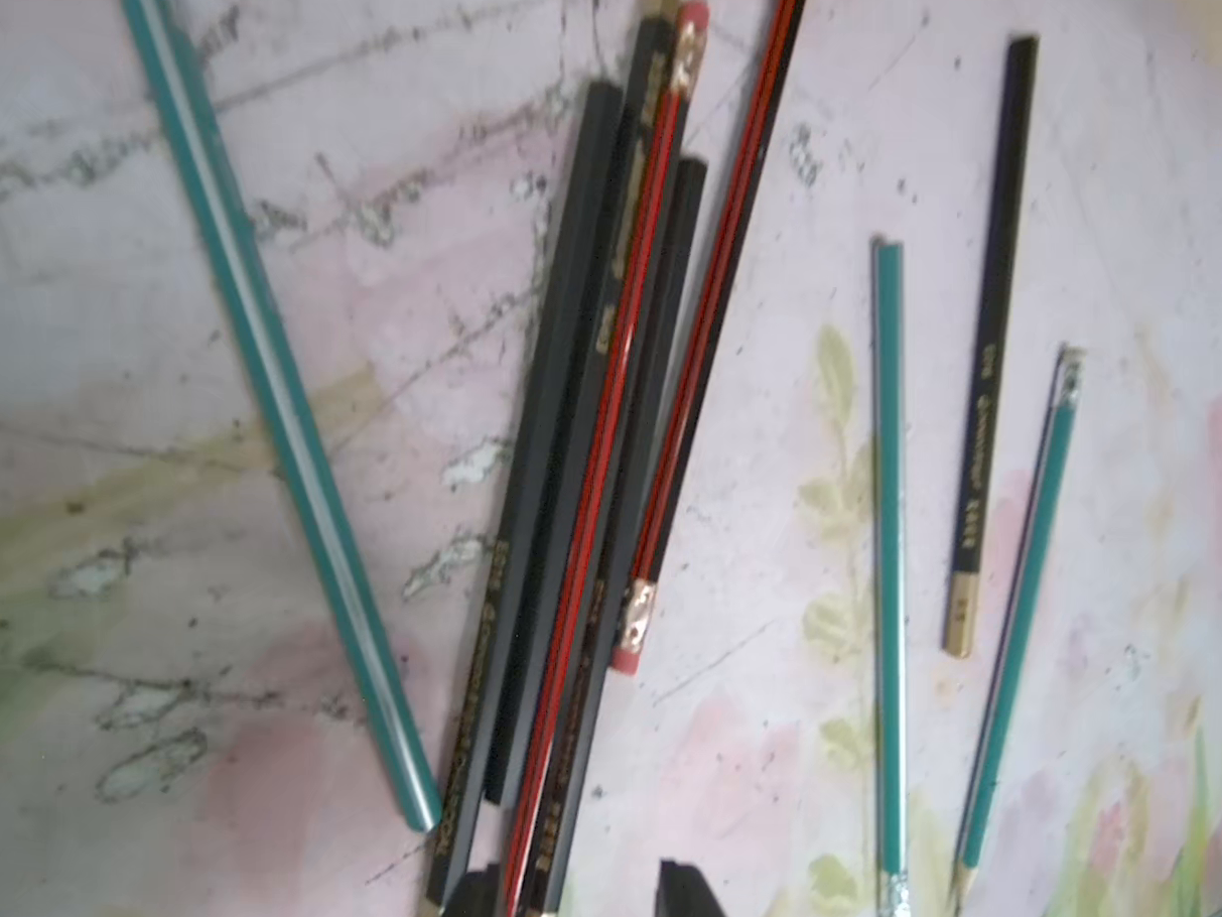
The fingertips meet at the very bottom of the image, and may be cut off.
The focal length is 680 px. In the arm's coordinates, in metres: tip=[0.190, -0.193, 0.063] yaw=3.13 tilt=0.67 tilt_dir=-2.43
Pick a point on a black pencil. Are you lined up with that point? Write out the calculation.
Black pencil: pixel (1021, 64)
Spot straight below the gripper: (468, 795)
Gap right in the image ≈ 0.178 m
Gap up in the image ≈ 0.176 m
Image right, in the arm's axes = (cos(yaw), sin(yaw)) = (cos(3.13), sin(3.13)) = (-1.000, 0.012)
Image up, in the arm's axes = (-sin(yaw), cos(yaw)) = (-0.012, -1.000)
Move = gap right × image right + gap up × image up = 0.178 × (-1.000, 0.012) + 0.176 × (-0.012, -1.000) = (-0.180, -0.174) m
New position = tip + move = (0.190, -0.193) + (-0.180, -0.174) = (0.010, -0.367) m
Distance to move = √((-0.180)² + (-0.174)²) = 0.250 m
Lined up (within 0.02 m)? 0.250 ≥ 0.02, so no
